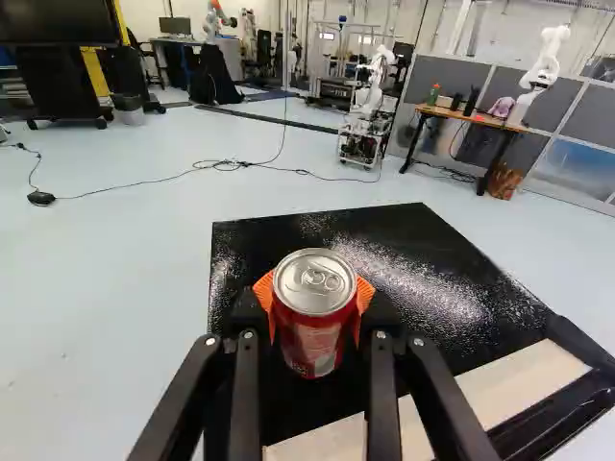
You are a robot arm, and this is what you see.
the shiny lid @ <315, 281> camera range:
6.3 in
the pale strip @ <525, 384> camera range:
9.8 in
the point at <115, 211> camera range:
65.4 in
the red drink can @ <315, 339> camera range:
6.5 in
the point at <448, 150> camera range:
118.2 in
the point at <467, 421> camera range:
3.4 in
